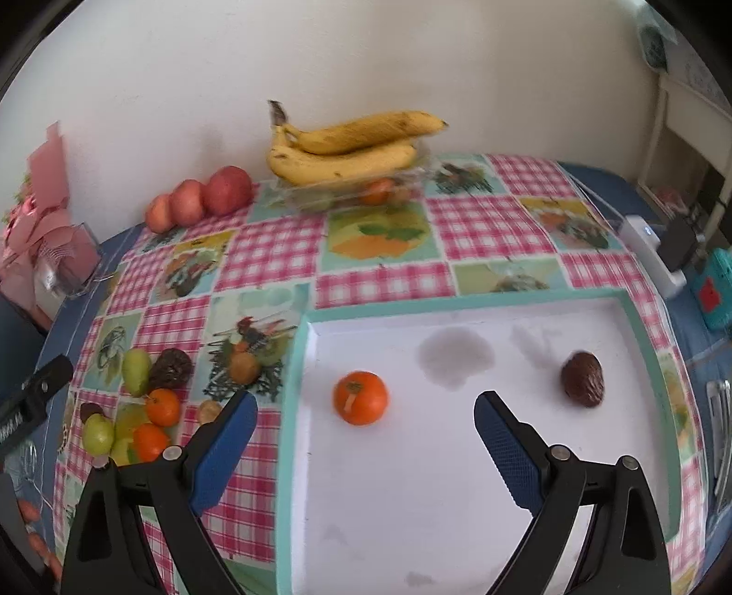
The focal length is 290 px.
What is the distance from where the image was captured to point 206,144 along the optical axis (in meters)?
0.38

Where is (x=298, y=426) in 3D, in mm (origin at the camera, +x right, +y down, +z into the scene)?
(-47, 90, 180)

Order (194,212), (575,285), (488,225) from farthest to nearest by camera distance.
(194,212), (488,225), (575,285)

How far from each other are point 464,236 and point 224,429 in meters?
0.27

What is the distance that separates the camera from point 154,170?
39.8 centimetres

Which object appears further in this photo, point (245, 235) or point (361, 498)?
point (245, 235)

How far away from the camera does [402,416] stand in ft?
0.60

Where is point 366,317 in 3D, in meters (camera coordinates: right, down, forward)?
(0.000, 0.015, 0.216)

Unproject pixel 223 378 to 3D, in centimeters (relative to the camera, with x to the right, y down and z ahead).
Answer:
(-12.7, 7.1, 22.2)

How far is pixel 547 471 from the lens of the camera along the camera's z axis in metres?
0.06

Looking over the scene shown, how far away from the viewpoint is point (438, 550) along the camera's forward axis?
120 millimetres

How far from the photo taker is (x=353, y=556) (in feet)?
0.41

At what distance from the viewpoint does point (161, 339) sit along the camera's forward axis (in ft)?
0.86

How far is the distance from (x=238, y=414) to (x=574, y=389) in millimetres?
204

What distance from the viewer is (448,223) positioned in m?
0.29

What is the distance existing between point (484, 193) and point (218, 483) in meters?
0.39

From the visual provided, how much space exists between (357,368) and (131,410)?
9.96 inches

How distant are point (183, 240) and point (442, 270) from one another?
0.38 metres

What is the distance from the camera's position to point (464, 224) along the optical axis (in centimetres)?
28.7

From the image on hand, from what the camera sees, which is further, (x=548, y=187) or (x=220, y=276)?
(x=548, y=187)

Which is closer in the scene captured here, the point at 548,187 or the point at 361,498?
the point at 361,498

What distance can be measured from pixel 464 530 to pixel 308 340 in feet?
0.59

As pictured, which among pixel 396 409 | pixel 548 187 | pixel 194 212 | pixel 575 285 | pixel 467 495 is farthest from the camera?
pixel 194 212
